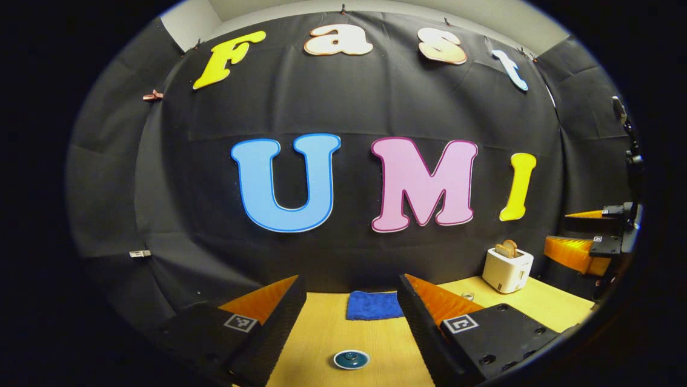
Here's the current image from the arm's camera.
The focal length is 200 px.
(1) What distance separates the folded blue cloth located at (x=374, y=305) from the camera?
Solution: 557 mm or so.
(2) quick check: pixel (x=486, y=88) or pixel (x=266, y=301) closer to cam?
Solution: Pixel (x=266, y=301) is nearer.
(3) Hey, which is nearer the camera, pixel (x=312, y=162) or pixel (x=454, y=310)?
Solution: Pixel (x=454, y=310).
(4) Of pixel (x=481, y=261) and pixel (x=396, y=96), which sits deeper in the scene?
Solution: Farther: pixel (x=481, y=261)
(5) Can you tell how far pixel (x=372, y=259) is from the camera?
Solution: Pixel (x=372, y=259) sits about 596 mm away.
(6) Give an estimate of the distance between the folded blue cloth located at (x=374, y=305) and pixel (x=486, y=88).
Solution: It's about 978 mm.
